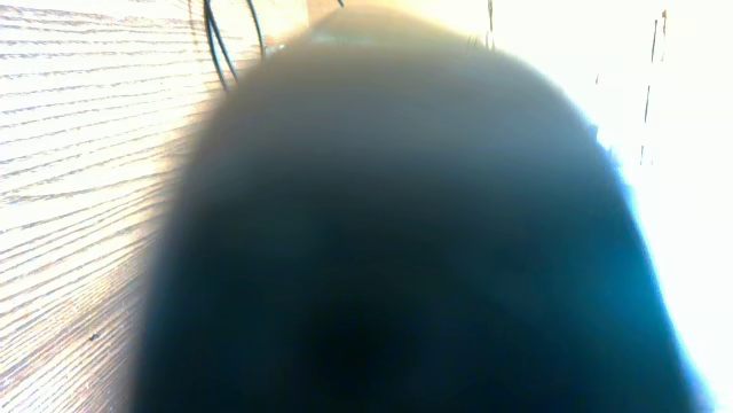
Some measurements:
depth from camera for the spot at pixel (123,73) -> 9.9 in.
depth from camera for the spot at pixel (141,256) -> 10.0 in.
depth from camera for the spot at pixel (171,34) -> 12.3 in.
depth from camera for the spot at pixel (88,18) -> 8.9 in.
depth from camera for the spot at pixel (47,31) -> 7.8 in.
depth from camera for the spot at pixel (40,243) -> 7.2 in.
